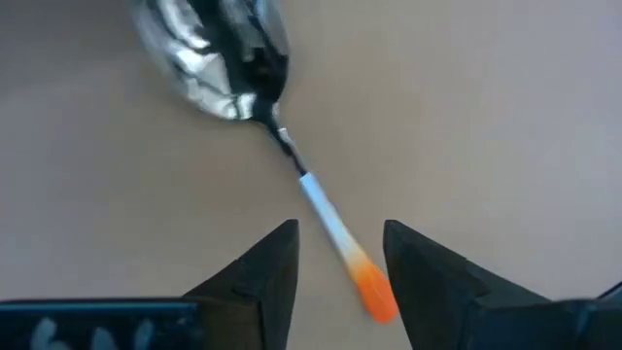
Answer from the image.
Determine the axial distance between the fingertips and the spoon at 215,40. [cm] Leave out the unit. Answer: 2.0
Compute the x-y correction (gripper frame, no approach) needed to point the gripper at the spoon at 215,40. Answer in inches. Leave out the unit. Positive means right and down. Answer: [-1.7, -2.5]
